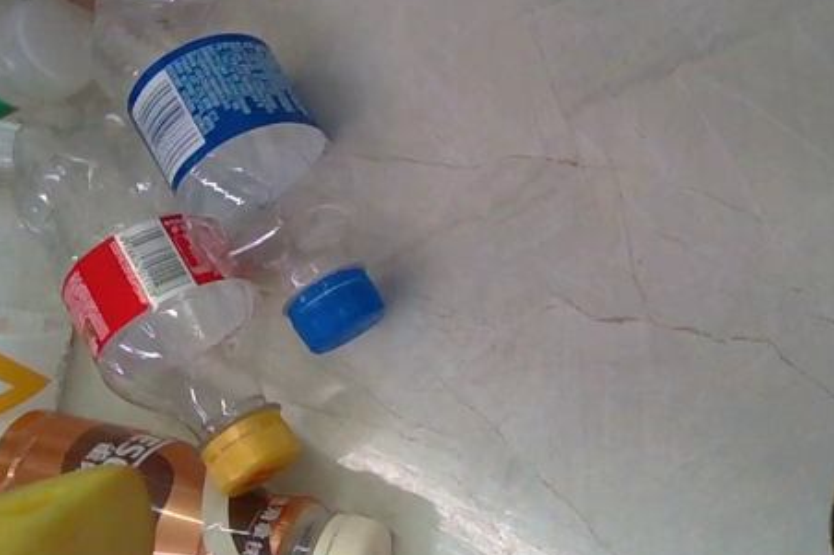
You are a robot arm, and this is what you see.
<question>In the image seen by the wrist camera, must the arm shift upward or downward to aim at the cream-labelled bottle seen at (275, 548)? Format: JSON</question>
<answer>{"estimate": "down"}</answer>
<question>After a 3 inches push forward along its pointing axis, is the end effector still shy of the cream-labelled bottle seen at (275, 548)? Format: JSON</question>
<answer>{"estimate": true}</answer>
<question>How far to the side of the end effector does the cream-labelled bottle seen at (275, 548) lie in inches? Format: JSON Positive means right.</question>
<answer>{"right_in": -2.7}</answer>
